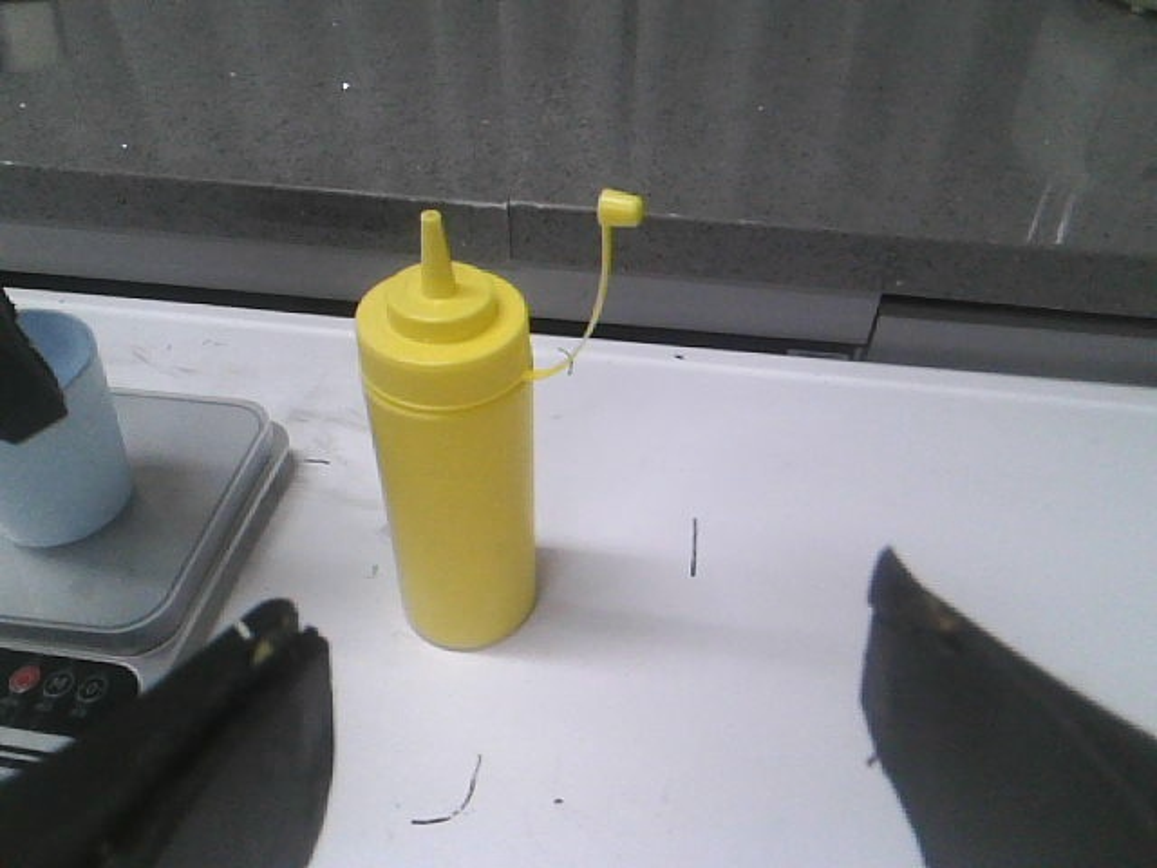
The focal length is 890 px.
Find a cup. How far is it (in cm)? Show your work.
Position in the image: (65, 480)
Opposite edges: (65, 313), (65, 543)
Size in the image = 543 - 313 = 230 px
True size ≈ 9.8 cm
Distance from the camera = focal length · true size / size in the image = 890 · 9.8 / 230 = 37.9 cm
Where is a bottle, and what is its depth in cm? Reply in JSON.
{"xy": [443, 326], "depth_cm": 29.4}
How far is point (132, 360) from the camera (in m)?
0.550
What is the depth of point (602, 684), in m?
0.387
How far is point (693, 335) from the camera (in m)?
0.571
